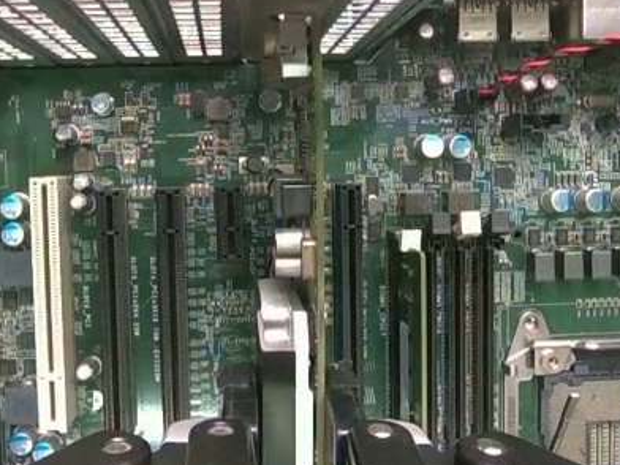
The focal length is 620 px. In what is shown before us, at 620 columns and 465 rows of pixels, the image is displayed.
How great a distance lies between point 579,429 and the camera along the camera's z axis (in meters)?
0.241

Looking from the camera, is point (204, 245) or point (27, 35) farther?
point (204, 245)

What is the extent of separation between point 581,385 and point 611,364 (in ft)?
0.044

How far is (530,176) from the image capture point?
9.08 inches

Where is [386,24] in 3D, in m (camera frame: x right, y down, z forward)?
(0.020, -0.055, 0.165)

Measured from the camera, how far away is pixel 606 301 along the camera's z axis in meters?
0.239

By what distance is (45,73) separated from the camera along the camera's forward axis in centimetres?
20.5

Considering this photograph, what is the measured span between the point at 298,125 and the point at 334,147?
15mm

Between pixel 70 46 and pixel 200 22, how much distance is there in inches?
1.86

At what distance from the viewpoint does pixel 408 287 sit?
0.213 m

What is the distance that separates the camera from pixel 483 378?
0.234m

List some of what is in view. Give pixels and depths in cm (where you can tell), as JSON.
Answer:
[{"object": "motherboard", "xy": [141, 120], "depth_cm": 21.1}, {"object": "gpu", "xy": [285, 340]}]

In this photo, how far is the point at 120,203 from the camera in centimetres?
21.0

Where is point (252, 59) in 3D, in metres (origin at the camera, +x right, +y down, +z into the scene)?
(-0.019, -0.058, 0.204)

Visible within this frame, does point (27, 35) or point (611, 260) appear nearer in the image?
point (27, 35)

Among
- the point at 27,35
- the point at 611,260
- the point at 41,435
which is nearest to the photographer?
the point at 27,35

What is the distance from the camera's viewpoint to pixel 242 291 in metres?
0.222

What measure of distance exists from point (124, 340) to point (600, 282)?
0.173 metres
